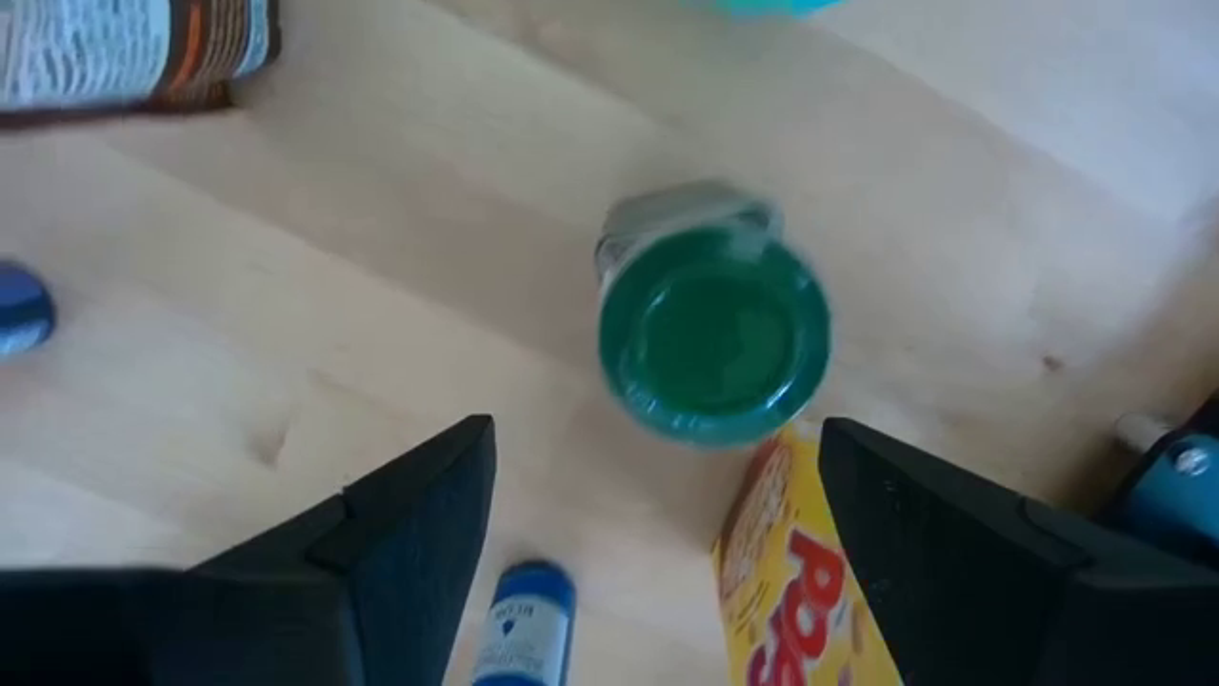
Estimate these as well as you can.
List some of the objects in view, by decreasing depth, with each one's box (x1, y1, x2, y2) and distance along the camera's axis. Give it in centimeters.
small blue bottle: [472, 560, 575, 686], 22.3 cm
yellow popcorn box: [712, 425, 901, 686], 17.7 cm
jar with green lid: [596, 181, 830, 448], 11.5 cm

